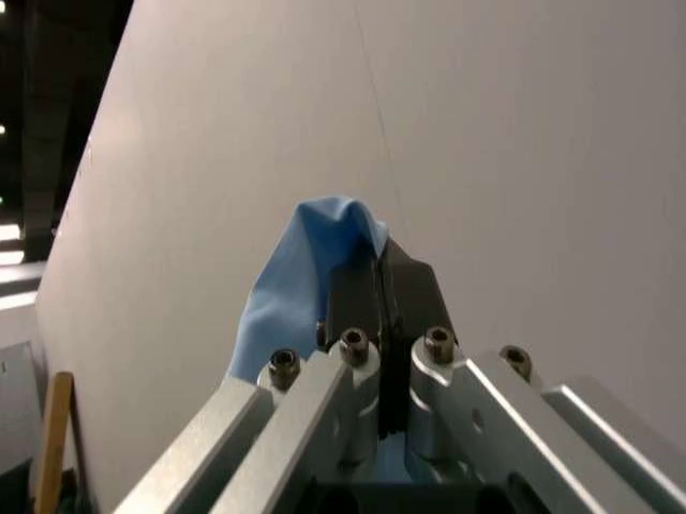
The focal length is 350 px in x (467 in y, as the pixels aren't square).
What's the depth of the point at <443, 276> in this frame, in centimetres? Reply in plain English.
The range from the camera to the point at <443, 276> is 56.5 cm.
